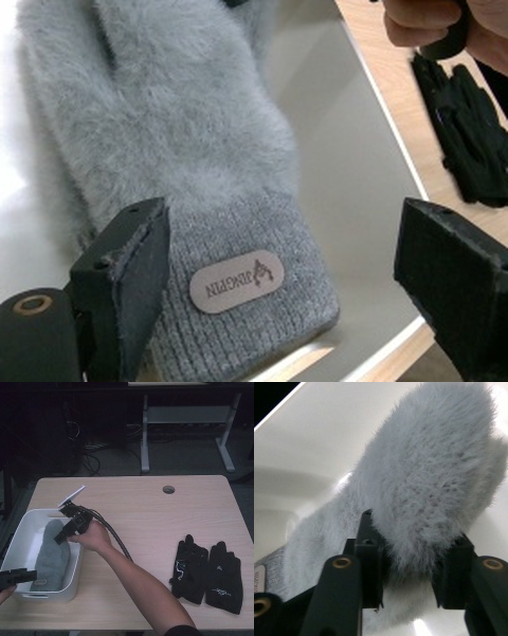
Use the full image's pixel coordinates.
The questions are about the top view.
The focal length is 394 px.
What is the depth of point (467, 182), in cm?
41.5
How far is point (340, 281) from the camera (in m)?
0.21
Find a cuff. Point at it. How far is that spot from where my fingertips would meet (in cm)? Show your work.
Where the fingertips would meet: pixel (283, 226), depth ≈ 11.4 cm
Cuff: pixel (246, 283), depth ≈ 15.2 cm
Ahead = object depth − fingertip depth = 15.2 − 11.4 = 3.8 cm
Right of the fingertips ≈ -1.1 cm
Down from the fingertips ≈ 2.4 cm
Straight-line distance = √(ahead² + right² + down²) = √(3.8² + (-1.1)² + 2.4²) = 4.6 cm
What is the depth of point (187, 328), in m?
0.14
